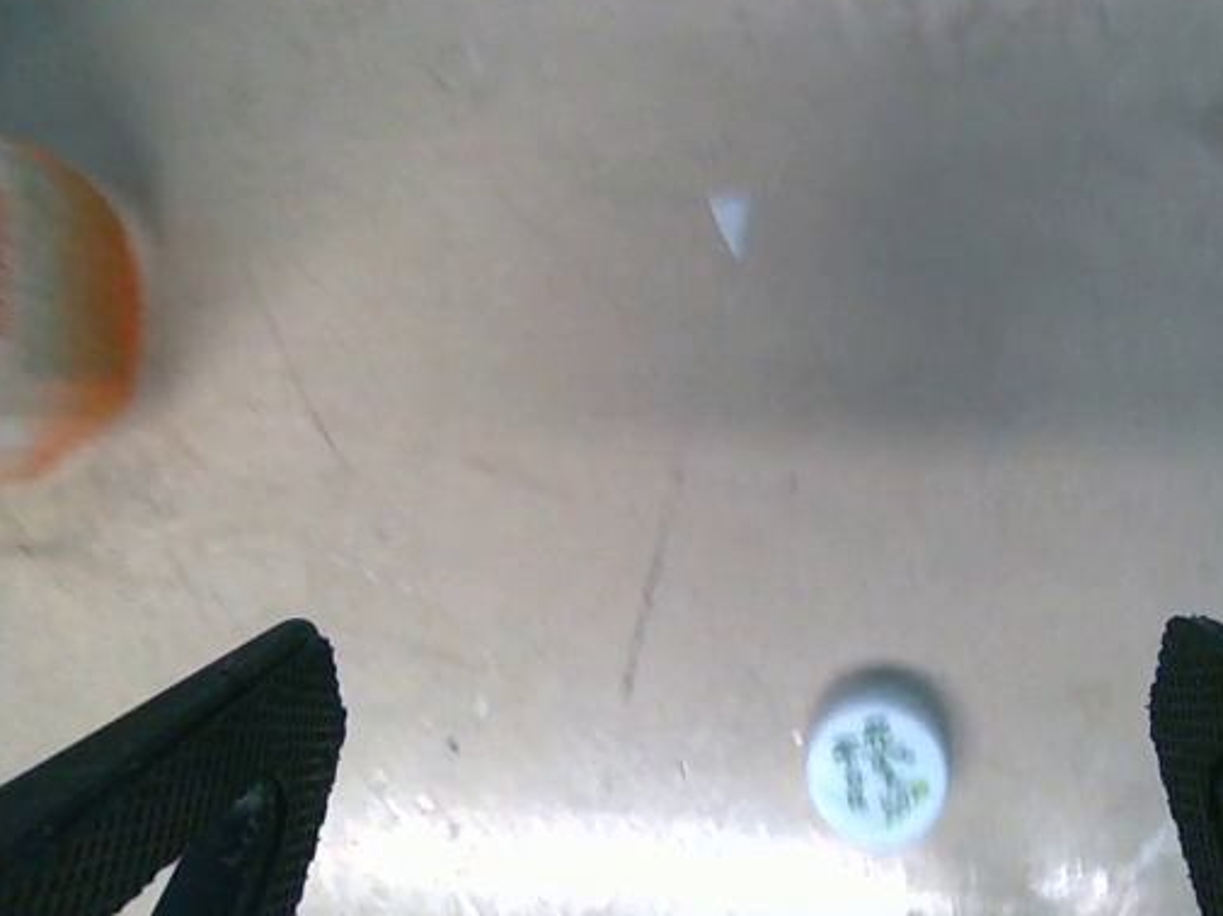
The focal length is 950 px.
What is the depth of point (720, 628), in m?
0.21
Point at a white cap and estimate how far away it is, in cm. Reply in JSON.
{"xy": [877, 762], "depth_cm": 19.2}
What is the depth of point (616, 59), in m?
0.23
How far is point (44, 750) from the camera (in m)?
0.23
